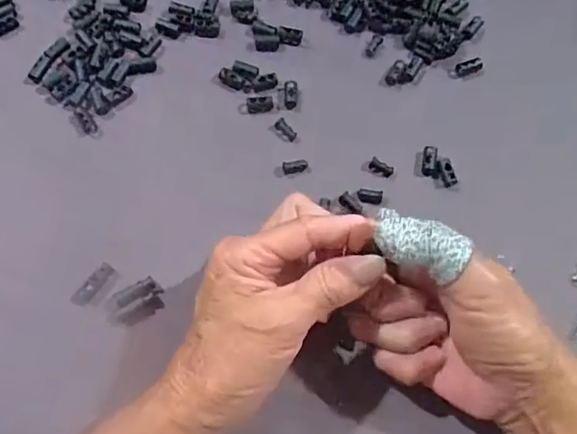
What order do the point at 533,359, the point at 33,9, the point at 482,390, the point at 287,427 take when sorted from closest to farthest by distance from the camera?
the point at 533,359 → the point at 482,390 → the point at 287,427 → the point at 33,9

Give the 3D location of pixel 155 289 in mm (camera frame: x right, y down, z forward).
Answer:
(-79, 43, 313)

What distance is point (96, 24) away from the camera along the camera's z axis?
1.249ft

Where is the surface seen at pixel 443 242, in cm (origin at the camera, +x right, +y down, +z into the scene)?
(6.8, 1.1, 22.9)

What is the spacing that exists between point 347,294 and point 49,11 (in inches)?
12.38

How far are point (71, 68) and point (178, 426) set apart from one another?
25.7cm

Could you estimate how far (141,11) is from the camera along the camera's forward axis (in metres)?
0.392

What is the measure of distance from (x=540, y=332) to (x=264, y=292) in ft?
0.410

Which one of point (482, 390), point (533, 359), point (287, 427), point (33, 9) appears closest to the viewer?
point (533, 359)

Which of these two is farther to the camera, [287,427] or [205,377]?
[287,427]

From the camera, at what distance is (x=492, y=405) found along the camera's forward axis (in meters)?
0.257

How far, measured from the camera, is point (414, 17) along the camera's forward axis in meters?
0.395

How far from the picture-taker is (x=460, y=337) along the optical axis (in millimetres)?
238

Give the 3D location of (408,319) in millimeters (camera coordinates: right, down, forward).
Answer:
(61, 52, 267)

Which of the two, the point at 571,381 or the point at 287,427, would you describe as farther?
the point at 287,427

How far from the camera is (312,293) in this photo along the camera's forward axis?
242mm

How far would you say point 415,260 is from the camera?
0.233 meters

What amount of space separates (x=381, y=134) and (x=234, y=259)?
258 millimetres

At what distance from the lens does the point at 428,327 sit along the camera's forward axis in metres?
0.266

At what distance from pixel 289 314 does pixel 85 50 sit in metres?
0.256

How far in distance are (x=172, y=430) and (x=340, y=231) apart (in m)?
0.120

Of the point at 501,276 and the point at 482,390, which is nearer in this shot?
the point at 501,276

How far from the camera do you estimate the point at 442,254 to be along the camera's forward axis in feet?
0.749
